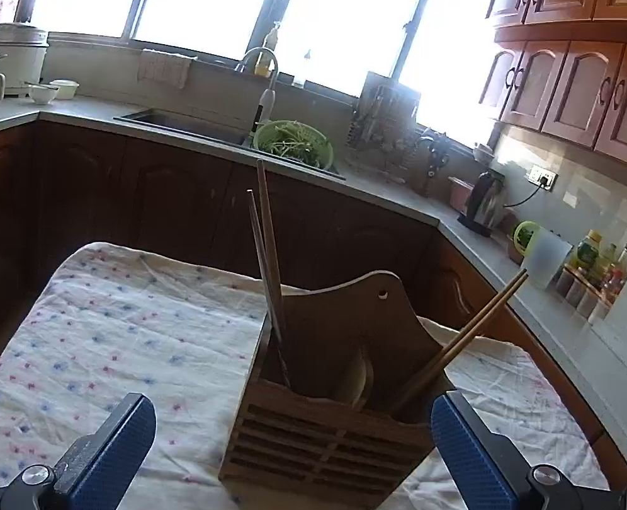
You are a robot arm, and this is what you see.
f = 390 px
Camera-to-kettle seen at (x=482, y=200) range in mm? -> about 1352 millimetres
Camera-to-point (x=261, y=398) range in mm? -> about 232 millimetres
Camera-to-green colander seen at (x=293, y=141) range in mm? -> about 1429 millimetres
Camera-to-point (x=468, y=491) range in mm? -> about 78 millimetres
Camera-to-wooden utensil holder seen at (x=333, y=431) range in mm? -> about 242 millimetres
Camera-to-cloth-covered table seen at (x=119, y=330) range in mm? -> about 377 millimetres
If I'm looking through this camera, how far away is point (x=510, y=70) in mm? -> about 1445 millimetres
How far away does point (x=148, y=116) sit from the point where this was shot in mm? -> about 1375 millimetres
